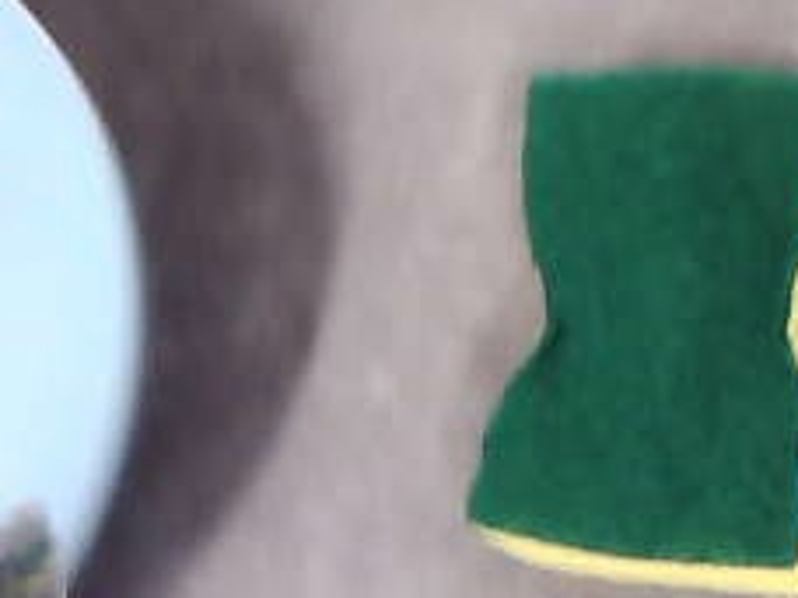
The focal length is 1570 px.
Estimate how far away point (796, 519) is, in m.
0.29
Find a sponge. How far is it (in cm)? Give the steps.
Location: (649, 445)
Endpoints: (637, 580), (680, 68)
Size in the image = sqrt((680 - 637)**2 + (580 - 68)**2) = 514 px
Real size ~ 10.1 cm
Depth = focal length * real size / size in the image = 1570 * 10.1 / 514 = 30.9 cm
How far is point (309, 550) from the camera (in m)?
0.34
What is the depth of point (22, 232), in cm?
38.2
